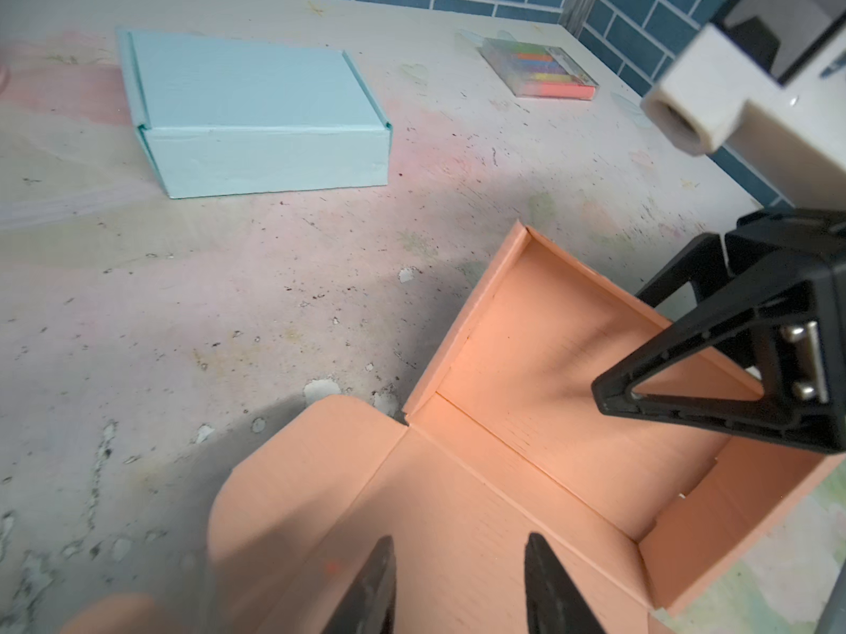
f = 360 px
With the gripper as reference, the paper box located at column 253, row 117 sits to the left.
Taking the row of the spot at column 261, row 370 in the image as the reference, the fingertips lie below it.
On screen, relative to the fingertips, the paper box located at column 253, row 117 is higher.
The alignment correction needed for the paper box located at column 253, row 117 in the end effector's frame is 0.127 meters left and 0.107 meters up.
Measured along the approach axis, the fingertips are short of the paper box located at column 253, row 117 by 0.206 meters.
